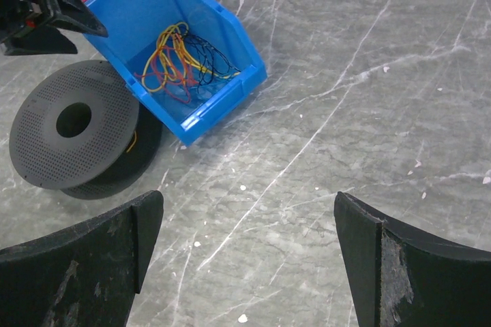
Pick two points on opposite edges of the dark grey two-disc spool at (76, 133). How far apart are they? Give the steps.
True span ≈ 20.2 cm
Edges: (37, 87), (124, 188)
Apparent span = √((124 − 37)² + (188 − 87)²) = 133 px
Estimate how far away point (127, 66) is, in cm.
50.7
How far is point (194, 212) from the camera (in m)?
0.403
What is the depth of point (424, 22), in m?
0.443
